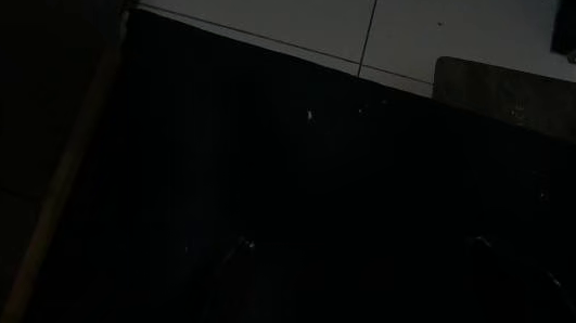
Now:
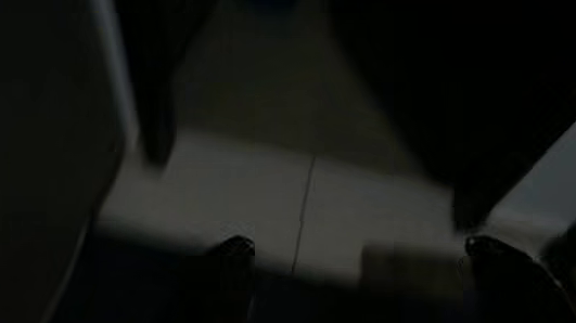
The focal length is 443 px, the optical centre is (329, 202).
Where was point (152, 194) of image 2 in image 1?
out of view
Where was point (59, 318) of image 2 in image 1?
[110, 111]
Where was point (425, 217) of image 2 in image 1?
[517, 31]
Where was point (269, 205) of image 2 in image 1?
[333, 2]
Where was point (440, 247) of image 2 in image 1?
[528, 69]
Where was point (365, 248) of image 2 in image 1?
[440, 59]
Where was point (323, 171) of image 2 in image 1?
out of view
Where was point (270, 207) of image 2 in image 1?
[334, 5]
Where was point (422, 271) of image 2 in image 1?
[502, 95]
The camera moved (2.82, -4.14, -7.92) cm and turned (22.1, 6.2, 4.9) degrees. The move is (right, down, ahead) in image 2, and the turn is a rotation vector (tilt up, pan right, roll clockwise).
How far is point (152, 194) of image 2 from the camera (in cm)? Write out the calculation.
In image 1: out of view, so can't triangulate
Depth ≈ 97.4 cm
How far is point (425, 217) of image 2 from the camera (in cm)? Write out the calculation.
In image 1: (517, 31)
Lens distortion: small
With the camera's turn undone = (517, 31) rotated by (-22.1, -6.2, -4.9) degrees = (445, 201)
Disparity in x = 445 - 425 = 20 px
Pixels from centre = 445 - 329 = 116 px
Depth = (focal length * move right - pixels from centre * move ahead) / disparity = (443 * 2.82 - 116 * (-7.92)) / 20 = (1249.26 - (-918.72)) / 20 = 2167.98 / 20 = 108.4 cm
